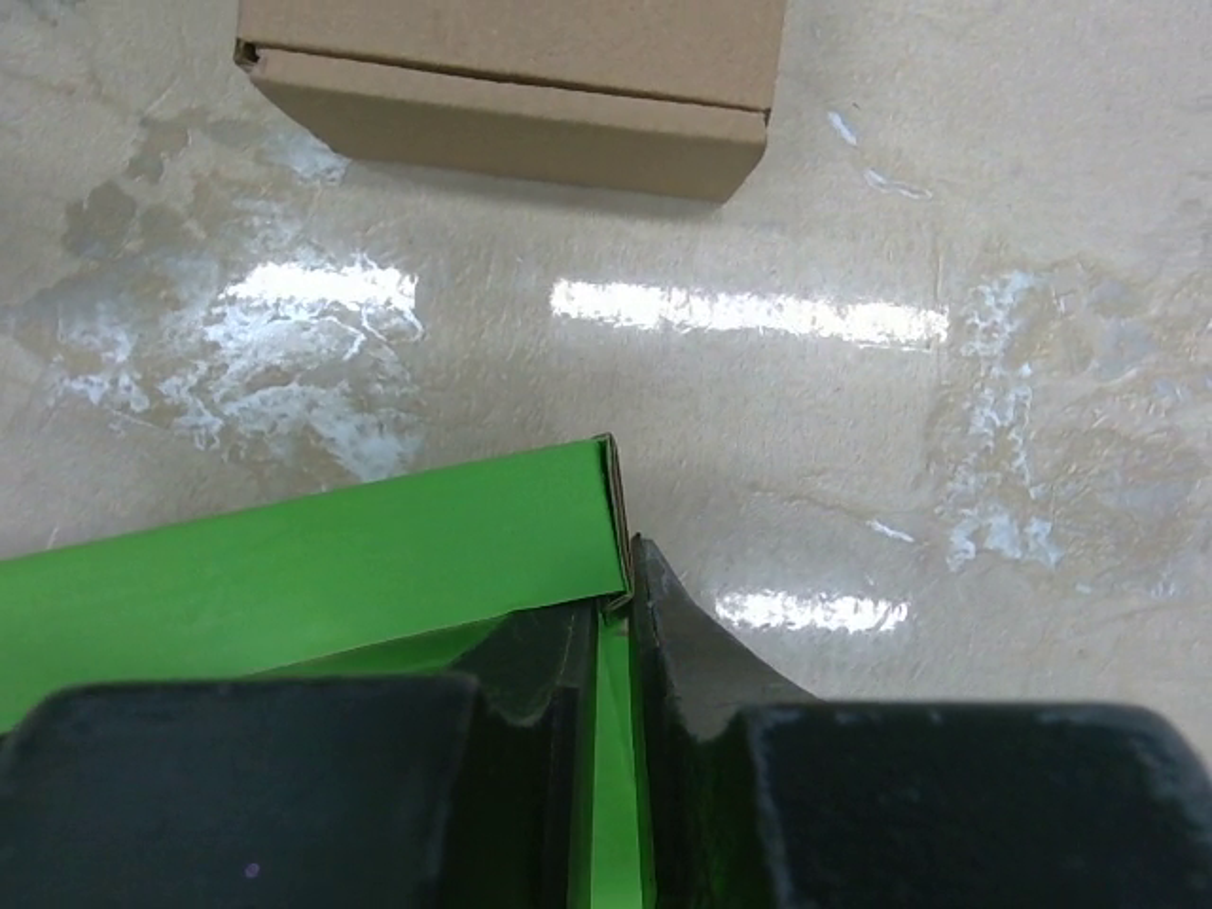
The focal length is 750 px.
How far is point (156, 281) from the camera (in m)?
0.177
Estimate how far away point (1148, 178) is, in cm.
17.9
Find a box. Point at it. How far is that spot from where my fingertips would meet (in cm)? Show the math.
Where the fingertips would meet: at (613, 556), depth ≈ 14.9 cm
Box: at (646, 95), depth ≈ 12.6 cm
Ahead = object depth − fingertip depth = 12.6 − 14.9 = -2.3 cm
Right of the fingertips ≈ 0.6 cm
Down from the fingertips ≈ -8.1 cm
Distance = √(ahead² + right² + down²) = √((-2.3)² + 0.6² + (-8.1)²) = 8.4 cm
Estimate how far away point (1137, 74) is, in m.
0.176
